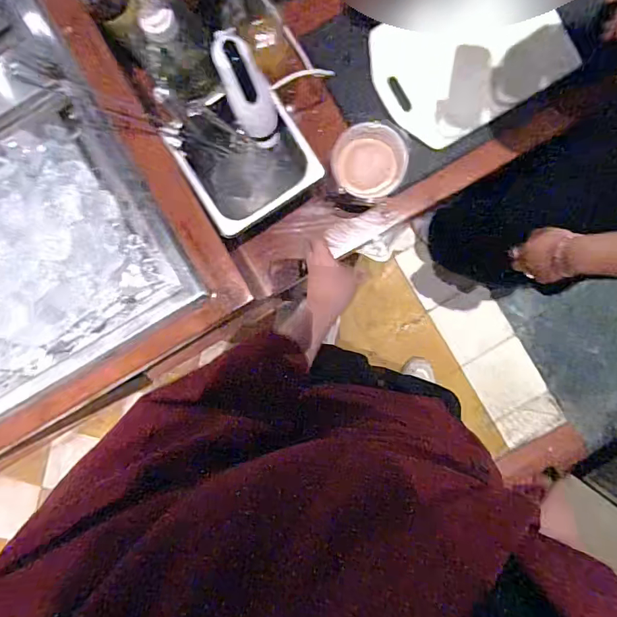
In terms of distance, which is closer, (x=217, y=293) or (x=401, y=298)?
(x=217, y=293)

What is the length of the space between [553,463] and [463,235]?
0.784 metres

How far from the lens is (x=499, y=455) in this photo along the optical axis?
1.472 m

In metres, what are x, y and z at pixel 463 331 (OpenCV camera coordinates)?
(0.490, 0.074, 1.469)

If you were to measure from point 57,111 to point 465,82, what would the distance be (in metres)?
0.608

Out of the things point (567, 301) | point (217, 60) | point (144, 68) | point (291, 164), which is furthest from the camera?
point (567, 301)

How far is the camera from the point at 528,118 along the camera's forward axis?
73.9 centimetres

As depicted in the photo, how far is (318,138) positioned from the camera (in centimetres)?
75.0

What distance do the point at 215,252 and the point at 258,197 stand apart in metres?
0.125

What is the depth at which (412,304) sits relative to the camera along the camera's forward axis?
4.751ft

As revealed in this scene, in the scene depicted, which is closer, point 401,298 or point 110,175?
point 110,175

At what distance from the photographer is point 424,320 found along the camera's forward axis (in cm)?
145.3

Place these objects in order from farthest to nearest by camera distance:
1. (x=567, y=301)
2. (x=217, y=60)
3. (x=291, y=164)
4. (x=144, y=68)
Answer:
(x=567, y=301), (x=291, y=164), (x=144, y=68), (x=217, y=60)

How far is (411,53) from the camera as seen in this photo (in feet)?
2.420

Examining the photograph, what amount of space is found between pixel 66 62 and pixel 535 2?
0.697 meters

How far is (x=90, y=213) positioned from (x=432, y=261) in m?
1.044

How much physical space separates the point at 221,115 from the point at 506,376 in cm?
123.8

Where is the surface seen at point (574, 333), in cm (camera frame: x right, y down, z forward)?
(82.9, 7.9, 144.4)

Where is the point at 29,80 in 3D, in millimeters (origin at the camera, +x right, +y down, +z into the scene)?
(-371, -304, 617)

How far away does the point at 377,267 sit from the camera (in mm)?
1437

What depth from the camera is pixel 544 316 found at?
1438 millimetres

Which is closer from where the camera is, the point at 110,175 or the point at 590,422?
the point at 110,175

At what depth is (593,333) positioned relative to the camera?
1.441 meters
